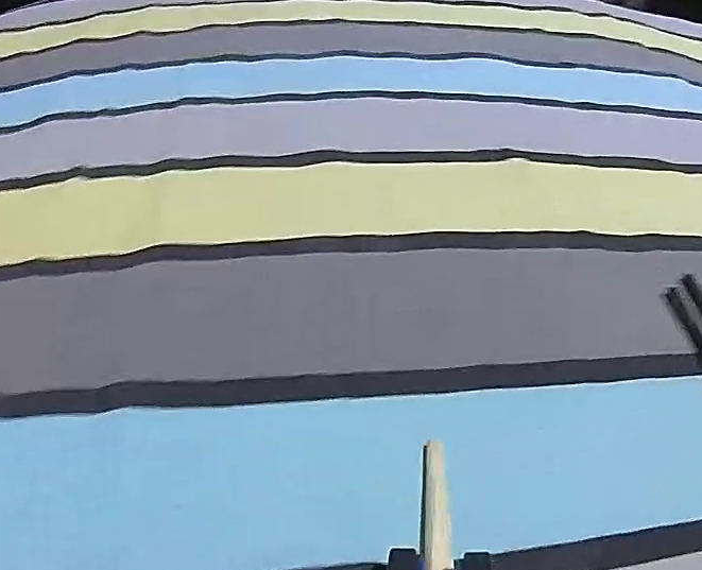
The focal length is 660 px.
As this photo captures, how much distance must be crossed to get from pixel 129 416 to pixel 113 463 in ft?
0.043

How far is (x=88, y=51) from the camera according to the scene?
0.321 m

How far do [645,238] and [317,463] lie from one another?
0.137 meters

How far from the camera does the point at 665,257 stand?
0.651ft

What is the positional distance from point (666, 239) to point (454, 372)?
0.334 feet

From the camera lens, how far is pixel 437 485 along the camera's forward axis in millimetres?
131

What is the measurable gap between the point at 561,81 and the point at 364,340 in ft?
0.661

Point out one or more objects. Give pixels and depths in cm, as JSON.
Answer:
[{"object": "single pale wooden chopstick", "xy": [433, 500], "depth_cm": 12.8}, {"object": "striped tablecloth", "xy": [240, 341], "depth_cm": 16.5}]

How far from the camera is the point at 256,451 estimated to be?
14.1 cm

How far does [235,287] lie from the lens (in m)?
0.180

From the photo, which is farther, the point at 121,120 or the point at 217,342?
the point at 121,120

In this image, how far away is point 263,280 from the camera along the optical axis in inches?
7.18

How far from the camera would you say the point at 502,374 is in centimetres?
15.9

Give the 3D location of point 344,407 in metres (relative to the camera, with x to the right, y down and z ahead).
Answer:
(-0.002, 0.028, 0.151)

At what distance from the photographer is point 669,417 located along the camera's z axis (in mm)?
150

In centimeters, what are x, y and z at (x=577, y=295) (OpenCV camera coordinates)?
(6.5, 0.2, 18.2)

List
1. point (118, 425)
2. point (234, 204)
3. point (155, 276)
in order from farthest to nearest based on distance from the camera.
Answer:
1. point (234, 204)
2. point (155, 276)
3. point (118, 425)

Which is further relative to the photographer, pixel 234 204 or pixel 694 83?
pixel 694 83
